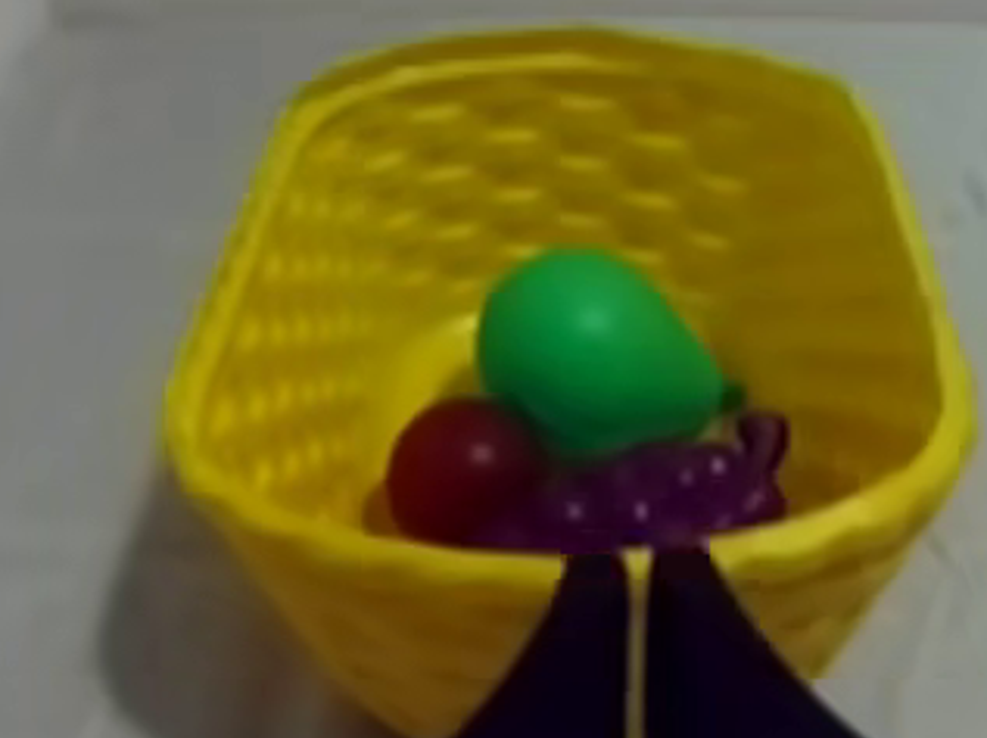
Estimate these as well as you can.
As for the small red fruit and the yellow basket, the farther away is the yellow basket.
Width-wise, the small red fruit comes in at 4.5 cm.
